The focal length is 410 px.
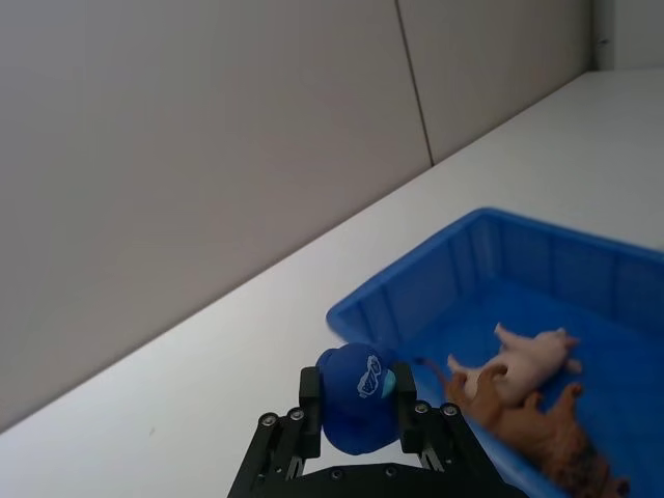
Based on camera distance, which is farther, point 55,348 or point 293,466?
point 55,348

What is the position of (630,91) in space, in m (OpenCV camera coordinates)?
(0.466, -0.238, 0.636)

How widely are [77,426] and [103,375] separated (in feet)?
0.219

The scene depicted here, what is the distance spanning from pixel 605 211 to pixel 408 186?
26.4 centimetres

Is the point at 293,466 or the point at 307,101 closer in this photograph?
the point at 293,466

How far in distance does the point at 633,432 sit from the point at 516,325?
10.6 centimetres

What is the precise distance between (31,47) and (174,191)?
17.5 cm

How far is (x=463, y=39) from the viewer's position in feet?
1.996

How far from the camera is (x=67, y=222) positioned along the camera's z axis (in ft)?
1.334

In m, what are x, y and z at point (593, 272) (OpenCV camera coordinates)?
(0.186, 0.021, 0.290)

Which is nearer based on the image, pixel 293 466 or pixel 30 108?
pixel 293 466

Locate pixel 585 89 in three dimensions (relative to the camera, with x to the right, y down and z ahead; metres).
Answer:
(0.437, -0.266, 0.702)

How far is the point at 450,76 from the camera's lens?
2.026 ft

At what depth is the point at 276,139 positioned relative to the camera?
19.77 inches

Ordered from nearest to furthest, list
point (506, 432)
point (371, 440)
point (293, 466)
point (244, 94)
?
point (293, 466) → point (371, 440) → point (506, 432) → point (244, 94)

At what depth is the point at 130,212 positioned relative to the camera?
0.434 m

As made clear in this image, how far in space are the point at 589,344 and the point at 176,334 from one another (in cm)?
41.1

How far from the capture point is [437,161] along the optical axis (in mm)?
655

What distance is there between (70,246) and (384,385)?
382 mm

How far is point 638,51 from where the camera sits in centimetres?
68.8

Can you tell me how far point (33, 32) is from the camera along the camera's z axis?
1.169 ft

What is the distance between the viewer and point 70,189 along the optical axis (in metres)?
0.399

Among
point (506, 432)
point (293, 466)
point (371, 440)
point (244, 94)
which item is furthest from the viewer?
point (244, 94)
